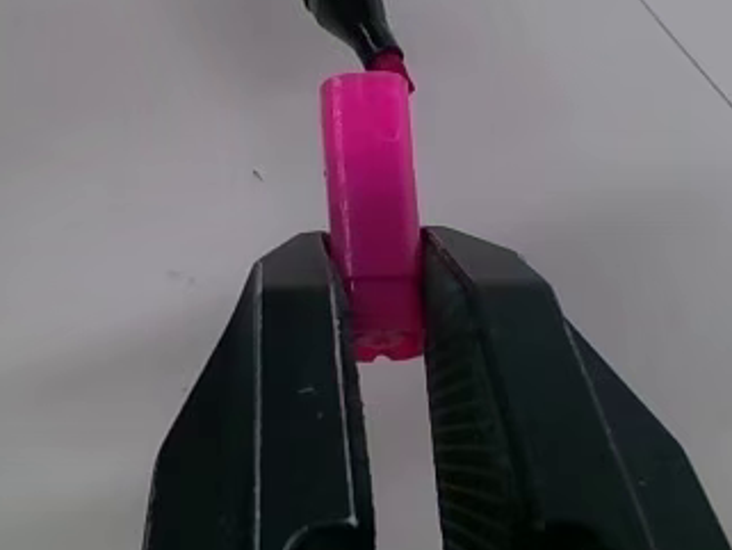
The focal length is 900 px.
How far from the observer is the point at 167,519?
6.2 cm

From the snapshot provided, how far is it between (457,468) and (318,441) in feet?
0.060

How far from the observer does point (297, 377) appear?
70 mm

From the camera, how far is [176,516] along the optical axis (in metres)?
0.062

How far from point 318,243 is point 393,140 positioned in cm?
1.5

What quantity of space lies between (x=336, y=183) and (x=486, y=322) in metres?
0.031

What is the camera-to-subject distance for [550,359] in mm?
72

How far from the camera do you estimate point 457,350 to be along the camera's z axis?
80 millimetres

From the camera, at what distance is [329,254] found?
97 millimetres

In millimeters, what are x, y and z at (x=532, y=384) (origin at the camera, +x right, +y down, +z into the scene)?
(12, 8, 70)

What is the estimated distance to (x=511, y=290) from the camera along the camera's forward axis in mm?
79

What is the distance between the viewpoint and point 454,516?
0.259 feet

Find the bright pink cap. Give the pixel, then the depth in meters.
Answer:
[366, 190], 0.099 meters

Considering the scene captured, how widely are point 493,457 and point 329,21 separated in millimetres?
86

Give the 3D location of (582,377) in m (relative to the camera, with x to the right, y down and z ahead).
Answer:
(0.016, 0.008, 0.072)
